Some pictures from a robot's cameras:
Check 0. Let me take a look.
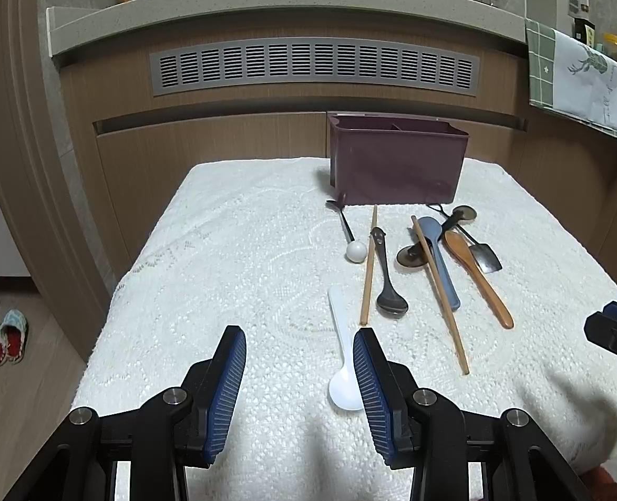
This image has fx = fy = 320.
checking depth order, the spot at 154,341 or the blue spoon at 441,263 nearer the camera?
The spot at 154,341.
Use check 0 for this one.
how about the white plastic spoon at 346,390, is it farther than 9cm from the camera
Yes.
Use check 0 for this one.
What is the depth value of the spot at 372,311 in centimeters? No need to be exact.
27cm.
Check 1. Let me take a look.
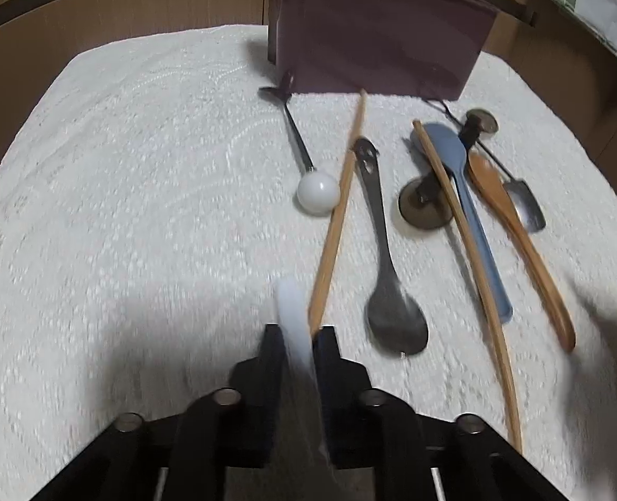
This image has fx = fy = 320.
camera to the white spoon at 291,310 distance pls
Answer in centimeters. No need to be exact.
13cm.
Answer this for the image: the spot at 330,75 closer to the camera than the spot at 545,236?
No.
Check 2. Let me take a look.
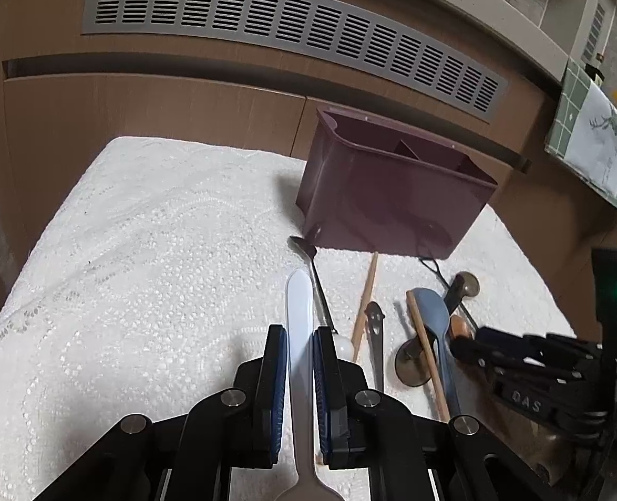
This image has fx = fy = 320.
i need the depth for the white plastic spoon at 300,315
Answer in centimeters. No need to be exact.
13cm.
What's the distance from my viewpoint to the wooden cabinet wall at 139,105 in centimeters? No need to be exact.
34cm.
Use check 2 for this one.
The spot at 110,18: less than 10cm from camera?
No.
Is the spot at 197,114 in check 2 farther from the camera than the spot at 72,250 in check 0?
No.
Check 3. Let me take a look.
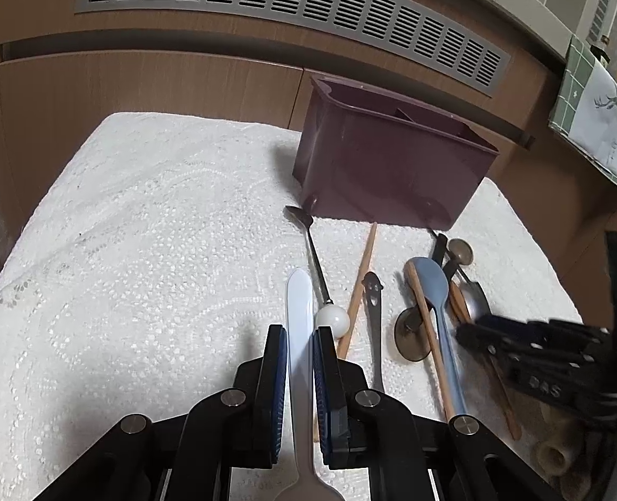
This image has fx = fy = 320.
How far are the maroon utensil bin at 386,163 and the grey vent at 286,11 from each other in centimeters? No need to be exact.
23cm.
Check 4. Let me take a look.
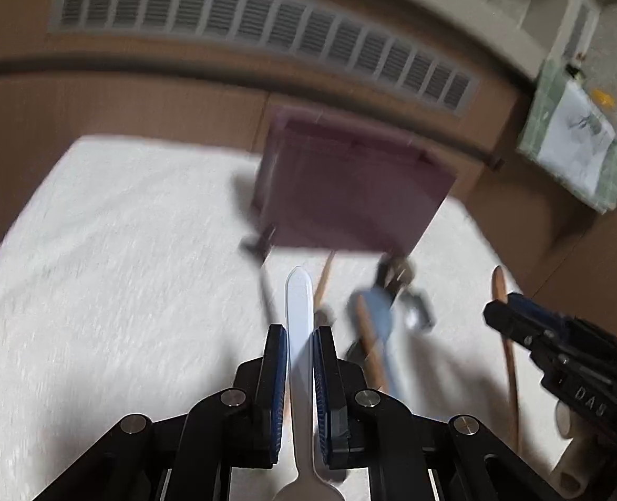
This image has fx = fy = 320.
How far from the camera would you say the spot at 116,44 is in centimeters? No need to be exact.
27cm.
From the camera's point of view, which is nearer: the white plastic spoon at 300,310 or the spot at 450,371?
The white plastic spoon at 300,310.
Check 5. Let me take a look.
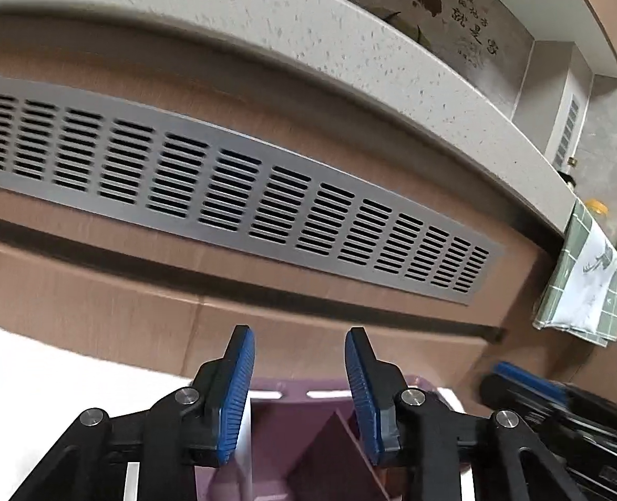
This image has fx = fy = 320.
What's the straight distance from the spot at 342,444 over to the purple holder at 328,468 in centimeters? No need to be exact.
2cm.
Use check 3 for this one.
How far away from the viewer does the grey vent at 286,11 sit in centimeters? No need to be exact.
30cm.
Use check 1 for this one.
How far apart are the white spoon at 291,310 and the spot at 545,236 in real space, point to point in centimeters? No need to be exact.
18cm.
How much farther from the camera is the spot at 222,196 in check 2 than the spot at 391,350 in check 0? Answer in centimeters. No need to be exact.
8cm.
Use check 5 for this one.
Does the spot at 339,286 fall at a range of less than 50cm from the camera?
Yes.
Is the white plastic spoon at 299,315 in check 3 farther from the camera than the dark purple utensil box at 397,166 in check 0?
No.
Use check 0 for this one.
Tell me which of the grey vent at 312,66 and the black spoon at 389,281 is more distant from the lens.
The grey vent.
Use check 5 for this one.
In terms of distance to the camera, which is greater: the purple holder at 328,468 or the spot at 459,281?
The spot at 459,281.
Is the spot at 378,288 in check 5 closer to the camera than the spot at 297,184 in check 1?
No.
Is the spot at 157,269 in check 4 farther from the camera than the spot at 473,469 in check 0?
Yes.
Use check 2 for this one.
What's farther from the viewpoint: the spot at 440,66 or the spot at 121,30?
The spot at 440,66.
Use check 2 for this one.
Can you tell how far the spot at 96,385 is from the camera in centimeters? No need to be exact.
14cm.
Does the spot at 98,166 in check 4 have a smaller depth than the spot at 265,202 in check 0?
Yes.
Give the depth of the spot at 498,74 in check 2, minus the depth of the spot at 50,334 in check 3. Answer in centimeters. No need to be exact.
23cm.
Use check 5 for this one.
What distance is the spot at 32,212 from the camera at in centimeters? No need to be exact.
17cm.
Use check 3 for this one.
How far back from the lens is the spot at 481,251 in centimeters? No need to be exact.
33cm.
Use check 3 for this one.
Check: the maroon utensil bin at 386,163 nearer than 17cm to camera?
No.
